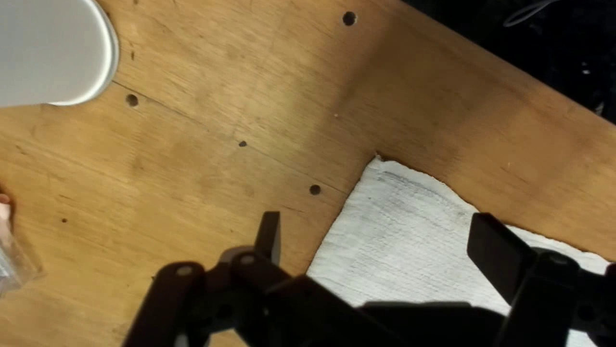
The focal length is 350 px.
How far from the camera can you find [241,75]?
271mm

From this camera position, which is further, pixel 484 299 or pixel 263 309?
pixel 484 299

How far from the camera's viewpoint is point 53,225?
0.330m

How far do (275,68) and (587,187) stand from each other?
267 millimetres

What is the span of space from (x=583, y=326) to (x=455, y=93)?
188 millimetres

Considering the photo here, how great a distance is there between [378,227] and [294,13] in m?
0.185

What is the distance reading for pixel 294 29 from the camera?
0.258 metres

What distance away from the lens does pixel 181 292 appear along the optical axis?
0.097 metres

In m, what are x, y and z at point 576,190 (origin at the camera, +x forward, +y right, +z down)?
(0.287, 0.217, 0.012)

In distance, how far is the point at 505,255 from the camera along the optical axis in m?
0.132

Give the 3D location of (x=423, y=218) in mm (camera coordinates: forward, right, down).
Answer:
(303, 98, 37)

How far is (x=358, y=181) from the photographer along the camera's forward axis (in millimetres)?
294

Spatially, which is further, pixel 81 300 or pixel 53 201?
pixel 81 300

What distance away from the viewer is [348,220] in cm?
30.7

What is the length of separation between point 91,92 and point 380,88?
0.225m

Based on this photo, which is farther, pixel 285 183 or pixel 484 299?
pixel 484 299

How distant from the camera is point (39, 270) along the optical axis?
0.350 meters

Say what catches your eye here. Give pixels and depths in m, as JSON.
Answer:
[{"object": "cloth", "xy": [409, 241], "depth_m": 0.312}]
